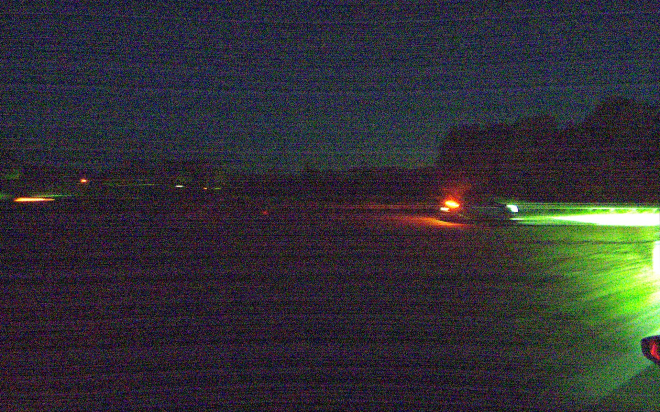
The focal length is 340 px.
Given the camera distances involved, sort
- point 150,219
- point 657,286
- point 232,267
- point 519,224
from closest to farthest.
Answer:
point 657,286
point 232,267
point 519,224
point 150,219

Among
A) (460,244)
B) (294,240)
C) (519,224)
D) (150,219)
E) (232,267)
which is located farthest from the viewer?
(150,219)

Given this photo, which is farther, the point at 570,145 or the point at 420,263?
the point at 570,145

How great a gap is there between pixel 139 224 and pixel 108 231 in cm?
443

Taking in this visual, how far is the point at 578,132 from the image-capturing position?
150 ft

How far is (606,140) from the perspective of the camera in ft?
146

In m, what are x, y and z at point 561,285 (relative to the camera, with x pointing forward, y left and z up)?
(5.80, -3.93, -1.27)

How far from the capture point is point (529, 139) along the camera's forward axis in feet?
163

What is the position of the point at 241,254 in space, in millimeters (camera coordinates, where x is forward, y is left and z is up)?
(9246, 2497, -1215)

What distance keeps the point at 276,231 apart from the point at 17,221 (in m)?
16.5

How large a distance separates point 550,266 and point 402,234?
721 cm

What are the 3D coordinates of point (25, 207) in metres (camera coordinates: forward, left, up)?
(24.49, 22.24, 0.06)

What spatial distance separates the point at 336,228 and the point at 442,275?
356 inches

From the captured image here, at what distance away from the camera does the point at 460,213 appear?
20535mm

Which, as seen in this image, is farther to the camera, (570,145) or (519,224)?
(570,145)

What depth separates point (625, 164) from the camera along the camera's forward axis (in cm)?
4517

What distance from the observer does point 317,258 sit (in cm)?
884

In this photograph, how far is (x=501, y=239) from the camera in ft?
46.8

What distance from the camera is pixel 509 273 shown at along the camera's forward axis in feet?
23.1

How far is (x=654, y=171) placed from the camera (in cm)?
5017

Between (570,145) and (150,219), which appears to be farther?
(570,145)

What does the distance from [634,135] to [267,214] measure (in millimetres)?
55295

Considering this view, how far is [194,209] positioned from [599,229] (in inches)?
993
